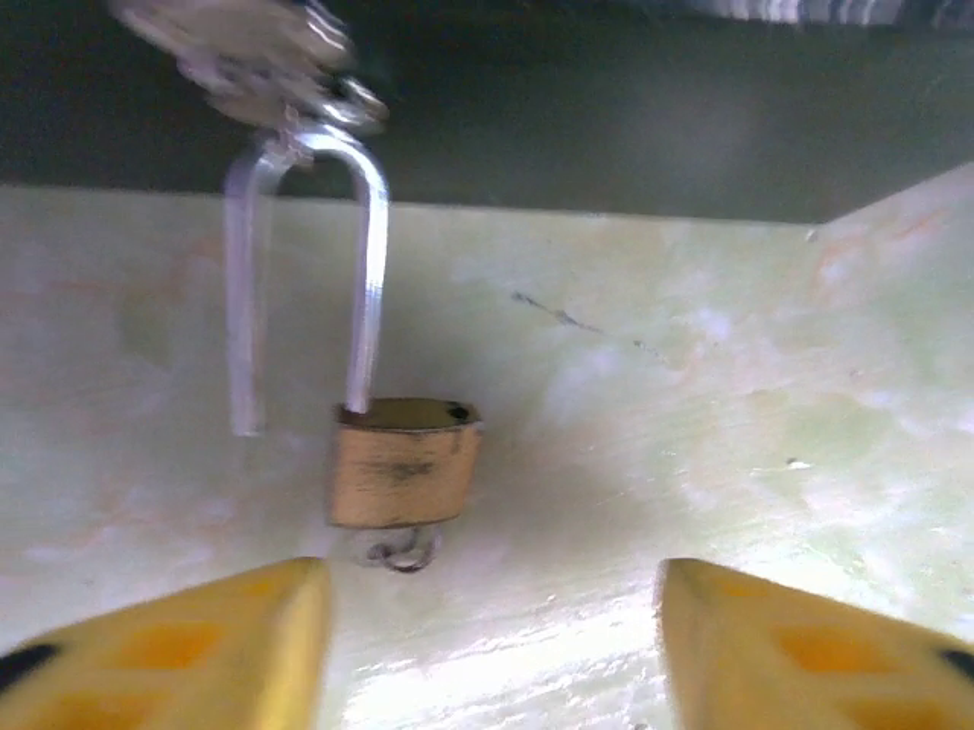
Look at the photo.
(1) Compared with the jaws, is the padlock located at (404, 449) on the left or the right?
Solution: left
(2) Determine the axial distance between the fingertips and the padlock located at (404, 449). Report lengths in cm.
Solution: 2.7 cm
